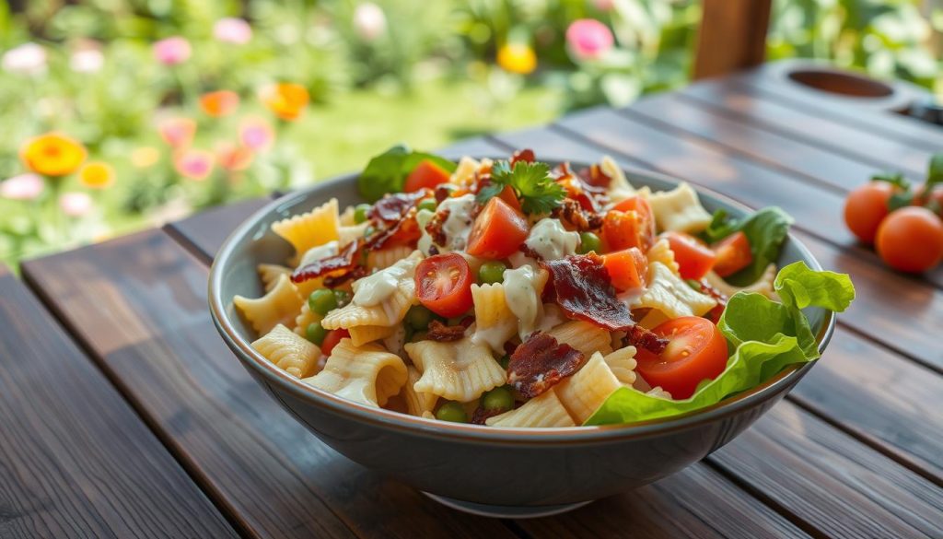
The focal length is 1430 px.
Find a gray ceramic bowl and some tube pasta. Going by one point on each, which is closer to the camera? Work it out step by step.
Gray ceramic bowl: at (483, 449), depth ≈ 50.6 cm
Tube pasta: at (361, 374), depth ≈ 57.2 cm
Compare the depths: 50.6 < 57.2
Answer: gray ceramic bowl
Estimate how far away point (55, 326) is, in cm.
71.9
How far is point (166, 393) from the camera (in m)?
0.66
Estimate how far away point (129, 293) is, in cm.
75.2
